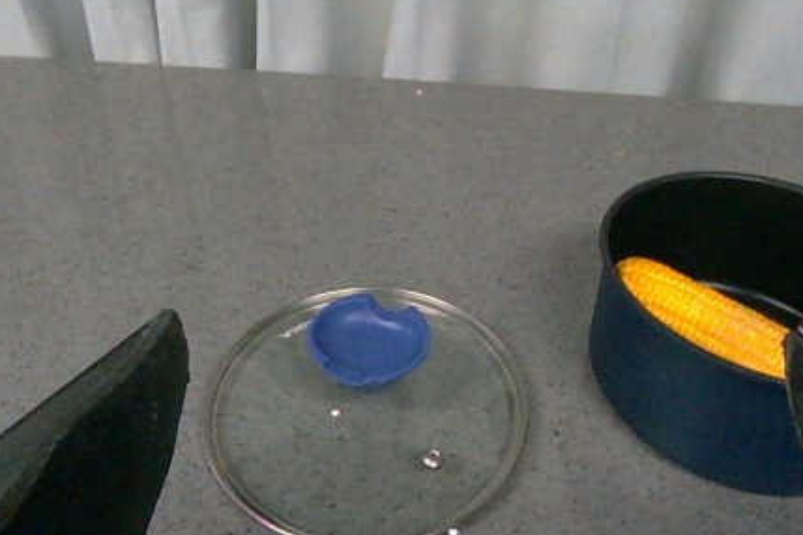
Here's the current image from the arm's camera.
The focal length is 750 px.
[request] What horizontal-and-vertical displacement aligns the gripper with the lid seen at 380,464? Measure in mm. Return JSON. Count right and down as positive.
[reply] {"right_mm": -23, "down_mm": 232}
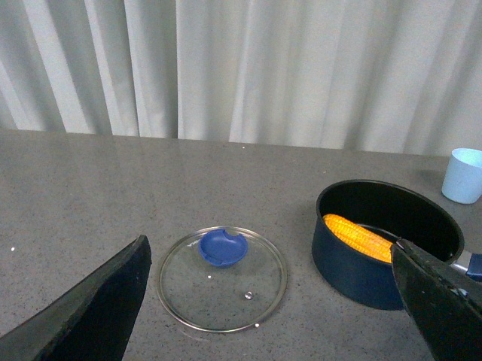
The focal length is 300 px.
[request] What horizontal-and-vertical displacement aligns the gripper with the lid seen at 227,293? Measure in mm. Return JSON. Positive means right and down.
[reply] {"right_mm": -25, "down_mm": 231}
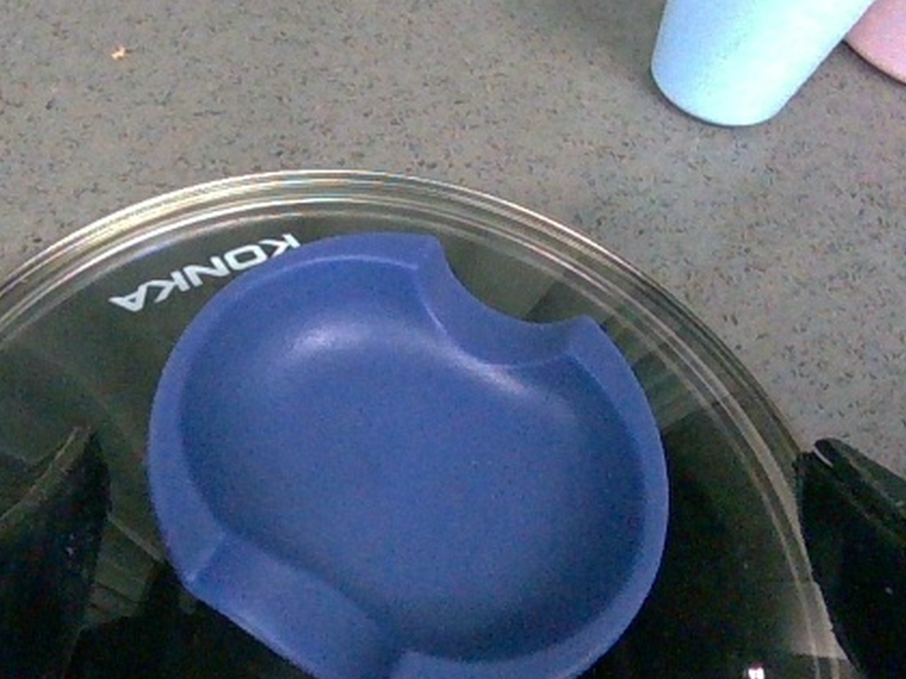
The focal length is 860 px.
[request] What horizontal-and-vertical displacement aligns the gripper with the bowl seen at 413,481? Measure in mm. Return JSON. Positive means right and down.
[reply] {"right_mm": -3, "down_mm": 2}
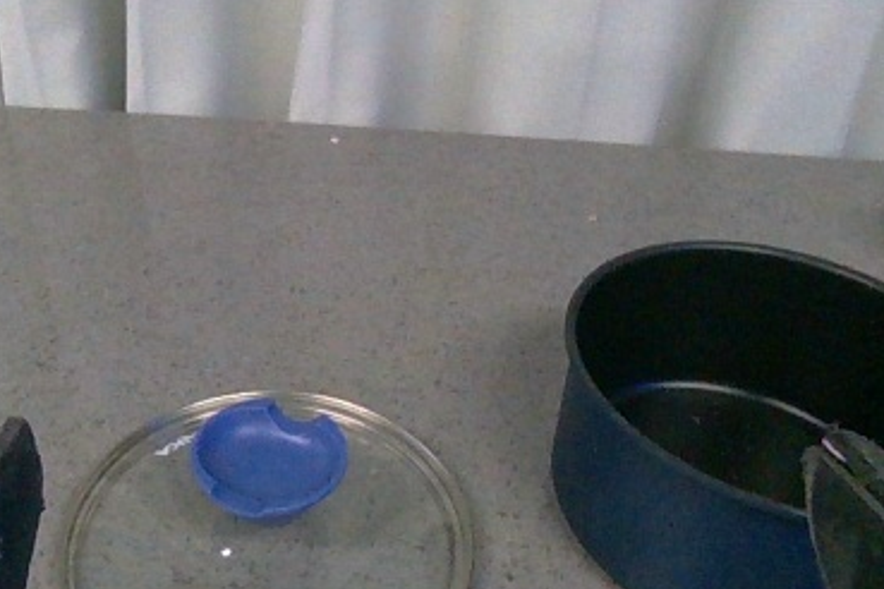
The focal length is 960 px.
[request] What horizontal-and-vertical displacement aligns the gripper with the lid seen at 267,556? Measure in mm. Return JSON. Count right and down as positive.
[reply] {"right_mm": -33, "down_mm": 230}
